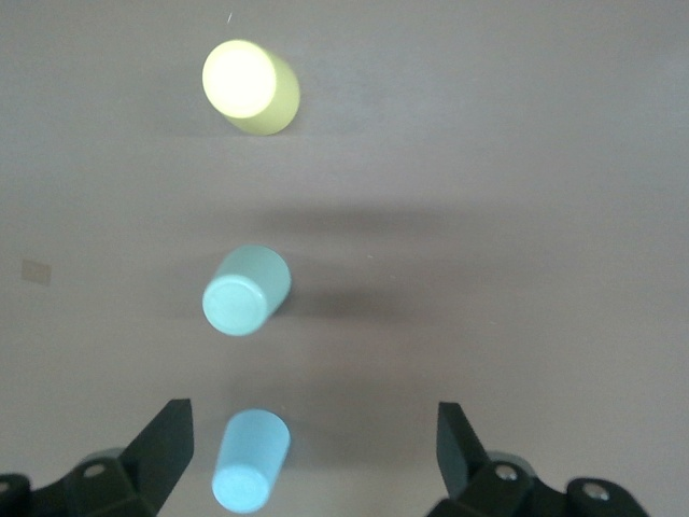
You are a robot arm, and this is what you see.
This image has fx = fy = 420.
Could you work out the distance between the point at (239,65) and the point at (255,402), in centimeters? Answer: 35.1 cm
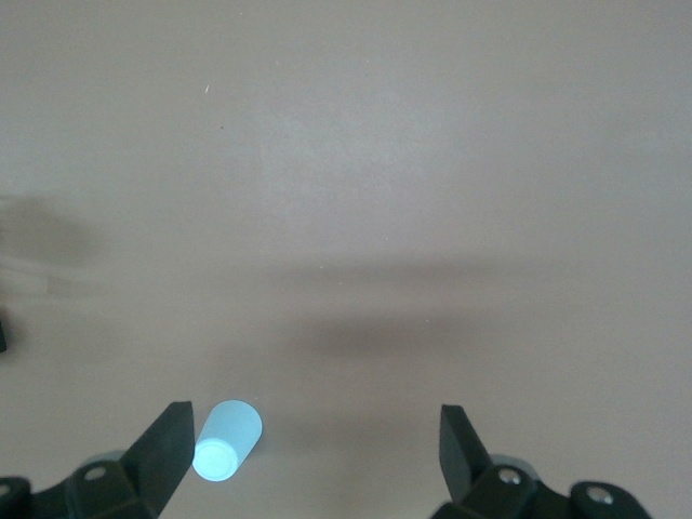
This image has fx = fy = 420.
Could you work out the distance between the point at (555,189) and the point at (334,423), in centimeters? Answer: 41.9 cm
